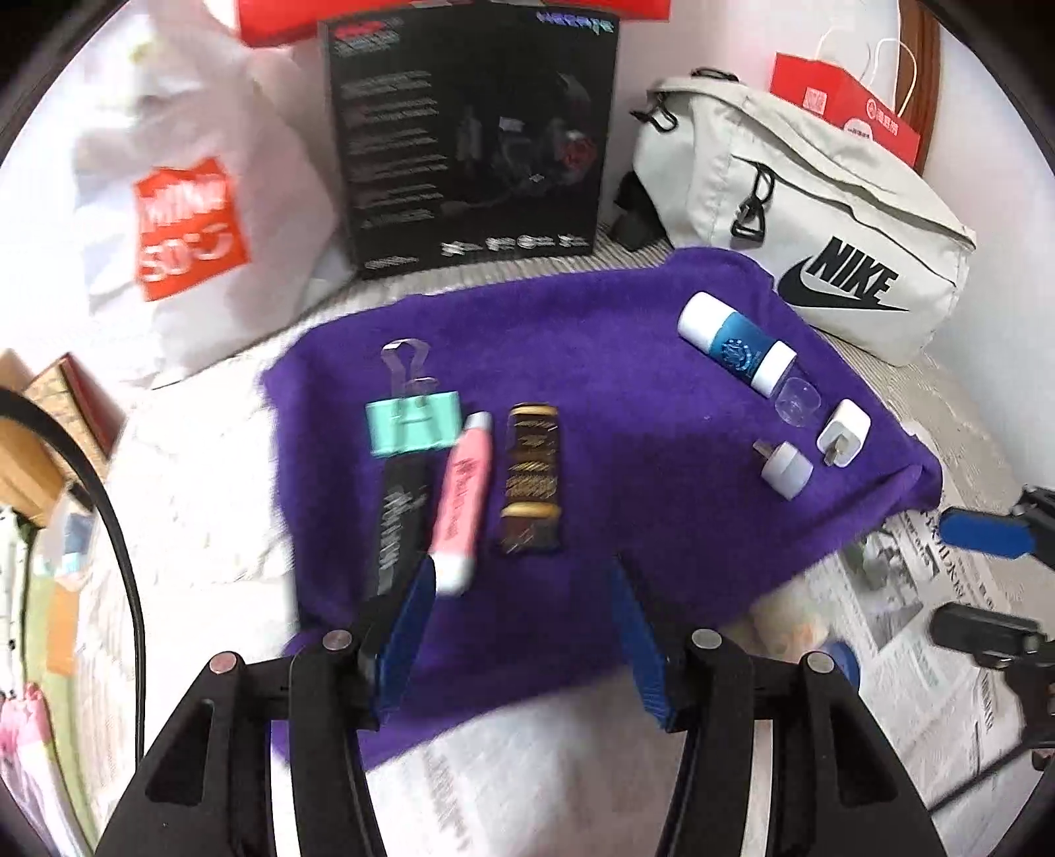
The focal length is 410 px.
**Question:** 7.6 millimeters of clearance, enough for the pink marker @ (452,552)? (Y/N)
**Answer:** N

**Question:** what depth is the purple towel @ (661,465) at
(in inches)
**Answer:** 7.6

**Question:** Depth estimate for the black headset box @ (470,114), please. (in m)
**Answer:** 0.209

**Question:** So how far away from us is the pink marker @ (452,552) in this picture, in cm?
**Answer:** 15.3

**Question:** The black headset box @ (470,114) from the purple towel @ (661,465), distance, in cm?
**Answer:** 27.0

